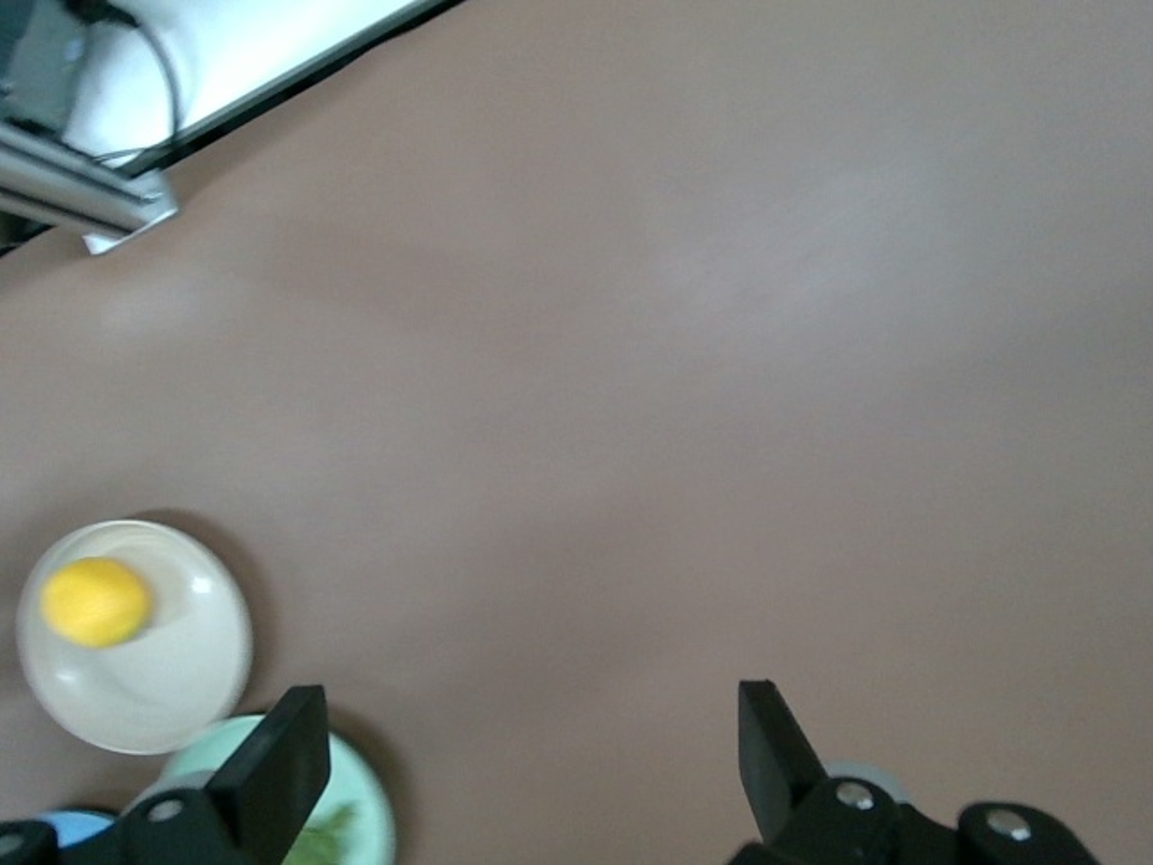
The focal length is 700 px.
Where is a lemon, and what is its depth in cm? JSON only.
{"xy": [96, 600], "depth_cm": 55.1}
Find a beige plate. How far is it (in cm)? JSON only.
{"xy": [172, 685], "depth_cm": 59.5}
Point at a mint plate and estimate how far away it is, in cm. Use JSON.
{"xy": [361, 793], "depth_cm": 58.3}
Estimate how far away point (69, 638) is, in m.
0.60
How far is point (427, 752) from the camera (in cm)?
58.8
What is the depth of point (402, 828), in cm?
59.3
